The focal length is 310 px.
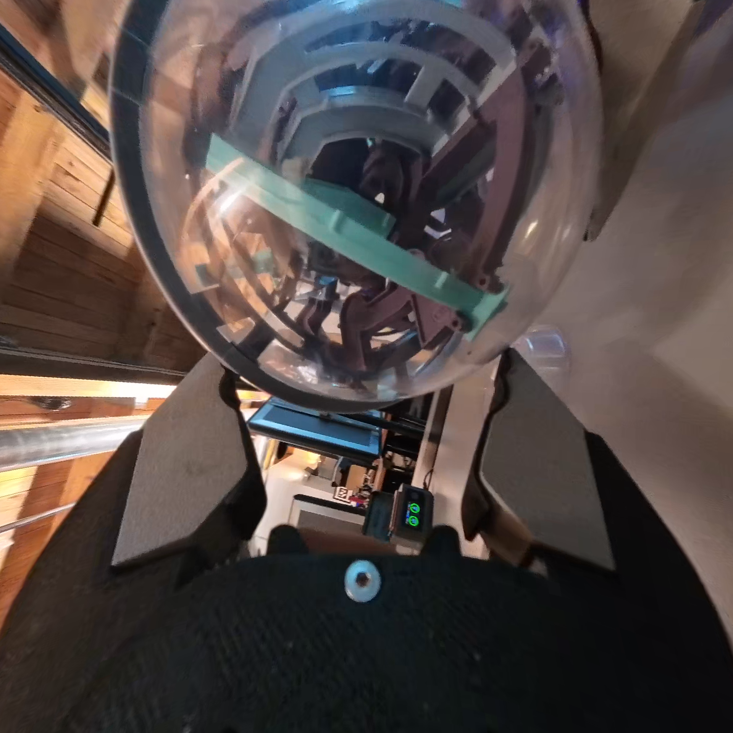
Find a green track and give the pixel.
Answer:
(357, 234)

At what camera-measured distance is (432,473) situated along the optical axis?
510mm

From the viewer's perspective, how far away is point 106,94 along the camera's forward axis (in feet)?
7.725

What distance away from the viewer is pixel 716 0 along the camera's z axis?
158mm

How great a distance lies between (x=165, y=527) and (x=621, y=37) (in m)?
0.178

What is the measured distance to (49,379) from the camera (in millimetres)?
1854

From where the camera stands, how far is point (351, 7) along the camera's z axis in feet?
0.247

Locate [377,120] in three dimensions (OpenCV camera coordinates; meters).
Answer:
(0.003, -0.065, 0.081)

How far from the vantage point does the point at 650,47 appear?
9.0 cm

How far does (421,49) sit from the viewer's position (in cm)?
7.8

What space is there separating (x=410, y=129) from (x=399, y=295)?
0.043m

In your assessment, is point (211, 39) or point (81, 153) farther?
point (81, 153)

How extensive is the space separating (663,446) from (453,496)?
277 mm

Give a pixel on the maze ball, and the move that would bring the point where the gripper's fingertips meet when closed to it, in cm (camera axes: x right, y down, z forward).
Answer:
(349, 190), offset (-0.5, -3.6, -6.3)

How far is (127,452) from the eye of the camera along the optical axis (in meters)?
0.076

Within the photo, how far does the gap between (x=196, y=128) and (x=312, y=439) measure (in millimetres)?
664

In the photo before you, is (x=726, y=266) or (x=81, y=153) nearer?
(x=726, y=266)

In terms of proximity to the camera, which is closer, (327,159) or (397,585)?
(397,585)

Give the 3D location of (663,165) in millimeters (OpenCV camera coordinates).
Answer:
(159, -108, 165)
